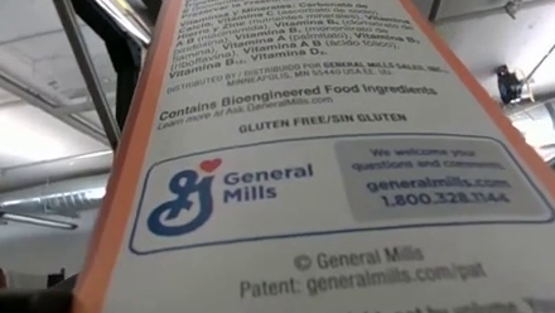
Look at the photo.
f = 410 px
How far into the scene is the spot at pixel x=27, y=0, counting from the camera?
6.2 ft, roughly.
distance camera the spot at pixel x=4, y=173
11.4 ft or so.
Find the depth of the spot at pixel x=57, y=83.
It's about 8.3 ft away.
How much is the distance from the spot at pixel x=27, y=0 to the spot at pixel x=32, y=64?
It comes to 1.8 ft.
which of the spot at pixel x=536, y=54 and the spot at pixel x=76, y=172 does the camera see from farther away
That would be the spot at pixel x=76, y=172.
Less than 0.4 ft between the lens and the spot at pixel x=160, y=158?
Yes
